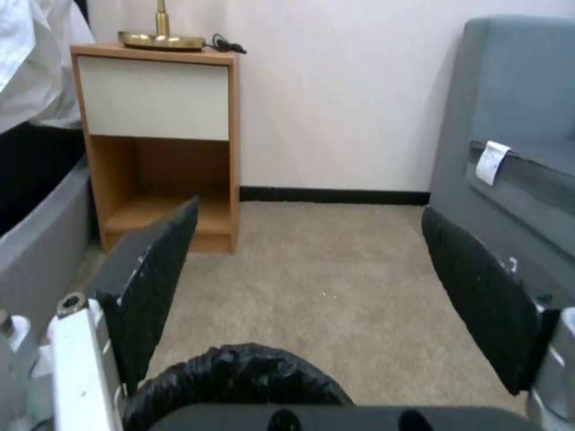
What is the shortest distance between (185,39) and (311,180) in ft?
2.015

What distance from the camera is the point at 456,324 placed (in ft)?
2.472

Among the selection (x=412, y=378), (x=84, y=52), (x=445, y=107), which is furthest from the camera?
(x=445, y=107)

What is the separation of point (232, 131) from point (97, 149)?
374 millimetres

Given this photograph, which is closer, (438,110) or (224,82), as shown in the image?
(224,82)

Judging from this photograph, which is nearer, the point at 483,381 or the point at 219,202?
the point at 483,381

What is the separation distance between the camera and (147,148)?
1.079 meters

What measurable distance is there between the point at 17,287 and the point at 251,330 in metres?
0.456

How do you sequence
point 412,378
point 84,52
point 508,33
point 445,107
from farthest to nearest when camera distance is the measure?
point 445,107 > point 508,33 > point 84,52 > point 412,378

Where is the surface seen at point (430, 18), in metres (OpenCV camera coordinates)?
(0.526, -0.542, 1.062)

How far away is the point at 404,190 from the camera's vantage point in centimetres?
126.0

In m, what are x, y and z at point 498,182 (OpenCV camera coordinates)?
(0.619, -0.071, 0.849)

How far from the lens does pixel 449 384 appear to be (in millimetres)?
614

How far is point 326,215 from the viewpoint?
1160 millimetres

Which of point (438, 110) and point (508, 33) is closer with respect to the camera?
point (508, 33)

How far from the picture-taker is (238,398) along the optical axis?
0.279 metres

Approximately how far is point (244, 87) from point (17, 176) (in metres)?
0.695

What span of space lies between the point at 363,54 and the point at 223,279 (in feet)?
2.586

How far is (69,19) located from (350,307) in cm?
101.4

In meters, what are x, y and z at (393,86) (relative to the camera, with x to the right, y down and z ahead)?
(0.409, -0.374, 1.126)

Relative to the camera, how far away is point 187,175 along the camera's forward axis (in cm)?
112.9

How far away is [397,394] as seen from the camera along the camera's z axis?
0.589 m

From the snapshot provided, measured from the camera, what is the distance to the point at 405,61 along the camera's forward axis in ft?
3.615
